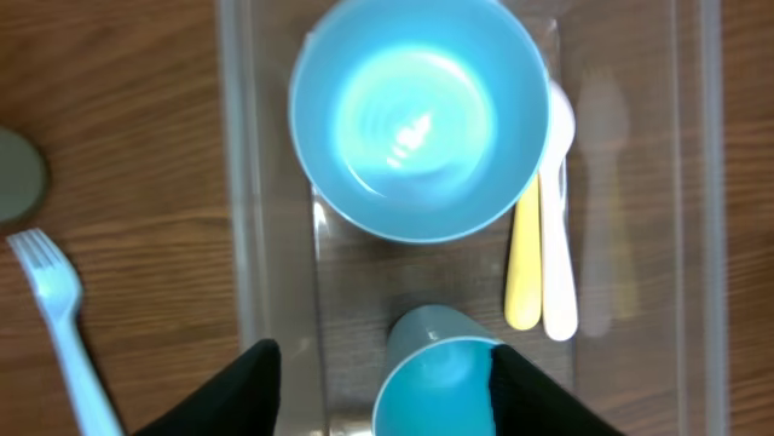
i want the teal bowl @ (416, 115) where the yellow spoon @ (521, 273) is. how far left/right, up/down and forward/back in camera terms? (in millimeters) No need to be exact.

65 mm to the right, then 93 mm down, then 11 mm forward

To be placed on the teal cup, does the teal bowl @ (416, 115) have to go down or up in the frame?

down

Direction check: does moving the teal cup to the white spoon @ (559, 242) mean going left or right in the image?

right

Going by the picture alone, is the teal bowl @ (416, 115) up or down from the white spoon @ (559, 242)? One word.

up

